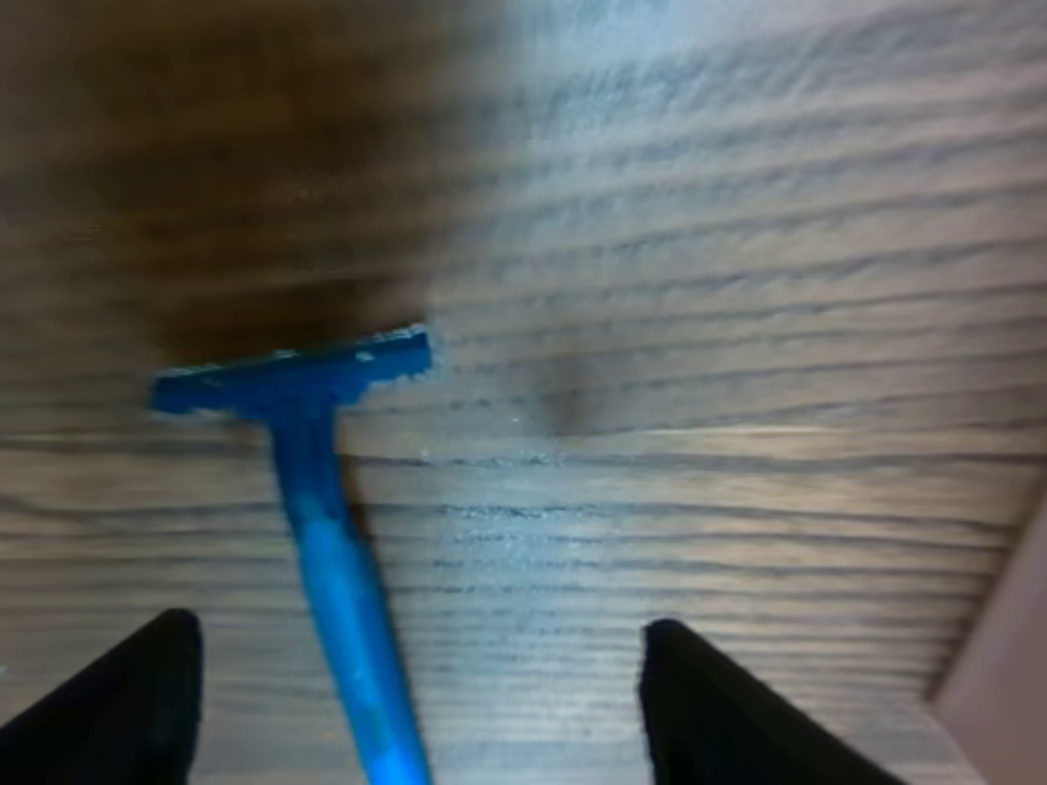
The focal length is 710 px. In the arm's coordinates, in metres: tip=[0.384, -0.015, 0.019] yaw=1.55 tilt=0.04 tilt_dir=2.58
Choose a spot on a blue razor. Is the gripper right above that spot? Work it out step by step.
Blue razor: pixel (286, 389)
Where the gripper would land: (423, 517)
Offset right in the image ≈ -0.021 m
Offset up in the image ≈ 0.027 m
Image right, in the arm's axes = (cos(yaw), sin(yaw)) = (cos(1.55), sin(1.55)) = (0.021, 1.000)
Image up, in the arm's axes = (-sin(yaw), cos(yaw)) = (-1.000, 0.021)
Move = offset right × image right + offset up × image up = -0.021 × (0.021, 1.000) + 0.027 × (-1.000, 0.021) = (-0.027, -0.020) m
New position = tip + move = (0.384, -0.015) + (-0.027, -0.020) = (0.357, -0.035) m
Length of the move = √((-0.027)² + (-0.020)²) = 0.034 m
Lined up (within 0.02 m)? 0.034 ≥ 0.02, so no
